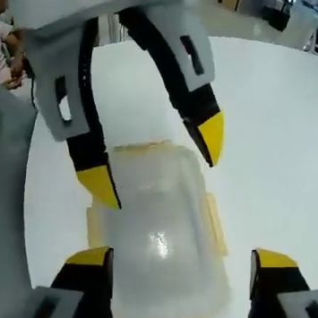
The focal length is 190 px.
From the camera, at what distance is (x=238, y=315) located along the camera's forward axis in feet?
0.52

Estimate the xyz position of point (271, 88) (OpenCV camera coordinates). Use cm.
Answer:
(27.2, -17.6, 37.7)

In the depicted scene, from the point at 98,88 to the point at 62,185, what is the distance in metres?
0.21

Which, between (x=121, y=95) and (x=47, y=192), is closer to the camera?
(x=47, y=192)

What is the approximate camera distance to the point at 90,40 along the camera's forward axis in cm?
8.3

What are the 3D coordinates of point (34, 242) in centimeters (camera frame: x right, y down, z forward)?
(-18.0, 11.7, 20.5)

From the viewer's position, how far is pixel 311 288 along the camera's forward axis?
156mm

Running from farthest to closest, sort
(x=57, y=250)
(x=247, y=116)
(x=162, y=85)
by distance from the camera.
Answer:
(x=162, y=85), (x=247, y=116), (x=57, y=250)

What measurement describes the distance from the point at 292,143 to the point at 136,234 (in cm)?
31.2

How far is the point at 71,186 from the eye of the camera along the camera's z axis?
0.25 meters

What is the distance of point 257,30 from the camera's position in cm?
262.1

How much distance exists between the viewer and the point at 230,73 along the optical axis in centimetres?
39.4

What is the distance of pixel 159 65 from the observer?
103 mm

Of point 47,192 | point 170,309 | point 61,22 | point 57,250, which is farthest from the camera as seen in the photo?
point 47,192

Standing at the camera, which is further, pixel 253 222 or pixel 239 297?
pixel 253 222

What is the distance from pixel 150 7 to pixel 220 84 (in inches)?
13.26

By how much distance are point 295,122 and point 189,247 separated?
1.107ft

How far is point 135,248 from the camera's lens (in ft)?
0.69

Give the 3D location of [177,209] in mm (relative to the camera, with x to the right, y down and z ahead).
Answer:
(22, 64, 235)

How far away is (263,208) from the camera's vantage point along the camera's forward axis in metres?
0.23

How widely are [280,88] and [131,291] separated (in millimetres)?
519

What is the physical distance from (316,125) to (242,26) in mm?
3552

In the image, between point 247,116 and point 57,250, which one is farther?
point 247,116
